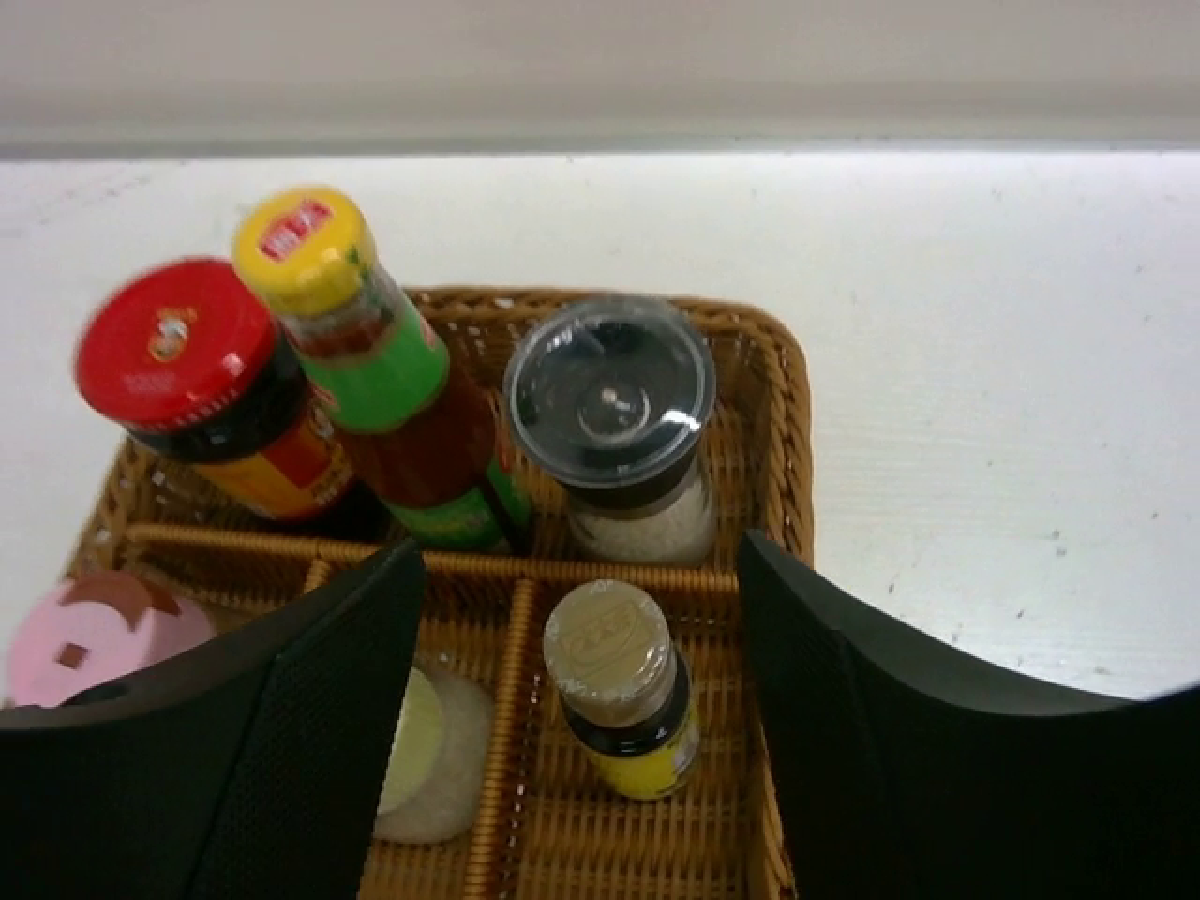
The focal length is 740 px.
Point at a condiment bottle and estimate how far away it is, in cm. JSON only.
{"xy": [415, 422], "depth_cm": 22.4}
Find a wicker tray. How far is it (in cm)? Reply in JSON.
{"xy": [552, 835], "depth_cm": 28.1}
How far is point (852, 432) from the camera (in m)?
0.356
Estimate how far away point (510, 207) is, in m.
0.447
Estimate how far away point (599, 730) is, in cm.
20.3
